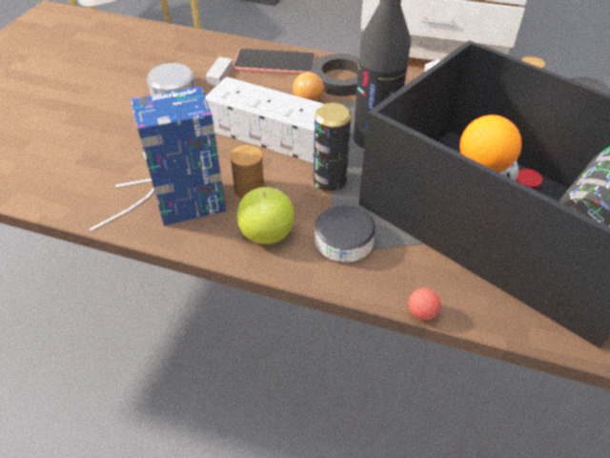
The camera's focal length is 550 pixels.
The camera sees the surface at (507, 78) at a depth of 84 cm.
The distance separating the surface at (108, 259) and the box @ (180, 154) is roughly 112 cm.
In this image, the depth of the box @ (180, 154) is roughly 74 cm.
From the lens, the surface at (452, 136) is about 96 cm away.
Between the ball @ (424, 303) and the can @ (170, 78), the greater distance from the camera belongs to the can.
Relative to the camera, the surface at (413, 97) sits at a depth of 79 cm.
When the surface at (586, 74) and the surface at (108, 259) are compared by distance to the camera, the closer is the surface at (108, 259).
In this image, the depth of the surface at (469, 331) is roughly 69 cm.
